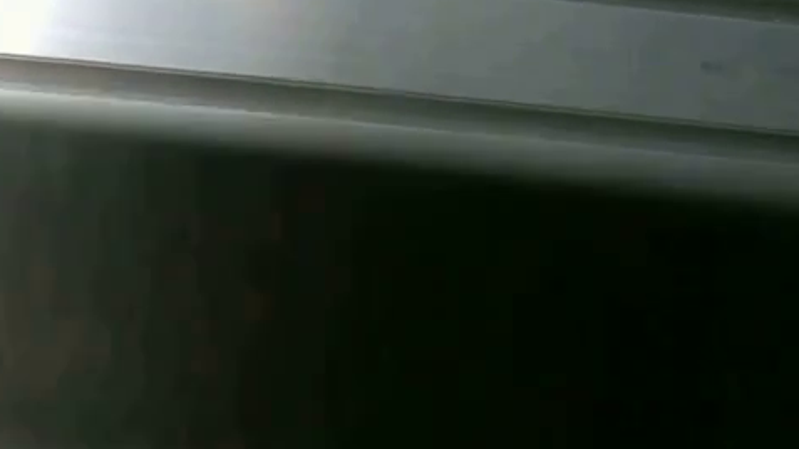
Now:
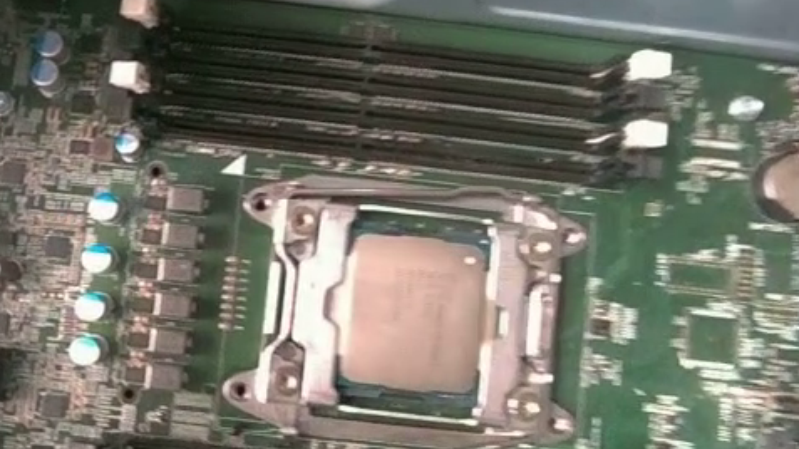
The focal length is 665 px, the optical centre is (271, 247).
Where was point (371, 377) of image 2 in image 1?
out of view
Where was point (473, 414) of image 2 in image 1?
out of view
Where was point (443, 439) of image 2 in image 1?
out of view
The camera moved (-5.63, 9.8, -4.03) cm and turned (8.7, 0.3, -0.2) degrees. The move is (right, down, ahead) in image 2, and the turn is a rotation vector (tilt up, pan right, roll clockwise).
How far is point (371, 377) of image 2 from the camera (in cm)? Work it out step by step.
In image 1: out of view, so can't triangulate
Depth by eye ≈ 19.0 cm
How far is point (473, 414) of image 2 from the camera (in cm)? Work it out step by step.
In image 1: out of view, so can't triangulate
Depth by eye ≈ 19.3 cm
